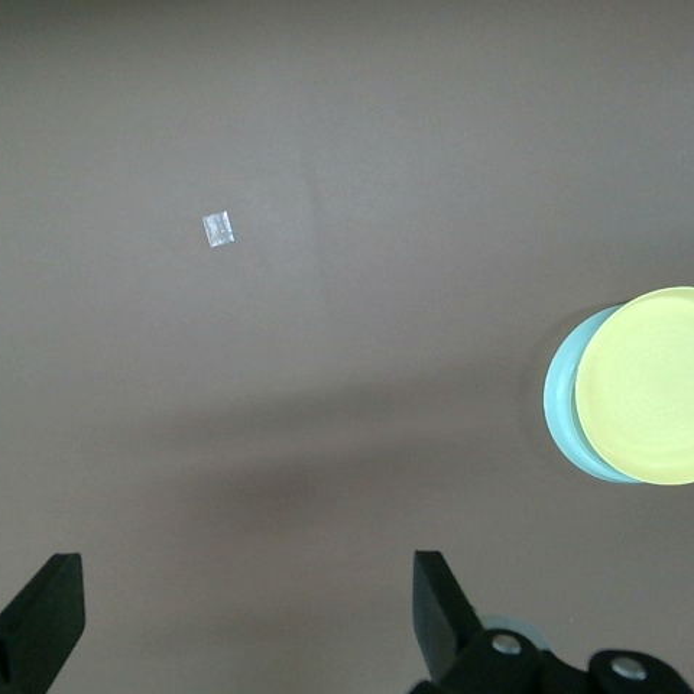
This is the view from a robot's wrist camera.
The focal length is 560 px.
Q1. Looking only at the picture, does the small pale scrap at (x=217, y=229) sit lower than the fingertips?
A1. no

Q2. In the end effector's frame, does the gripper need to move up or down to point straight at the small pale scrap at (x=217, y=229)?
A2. up

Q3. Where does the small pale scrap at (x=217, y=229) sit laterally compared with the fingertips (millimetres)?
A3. 53 mm to the left

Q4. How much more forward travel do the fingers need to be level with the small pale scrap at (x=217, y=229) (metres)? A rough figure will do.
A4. ~0.38 m

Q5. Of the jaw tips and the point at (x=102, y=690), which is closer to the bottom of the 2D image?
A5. the point at (x=102, y=690)

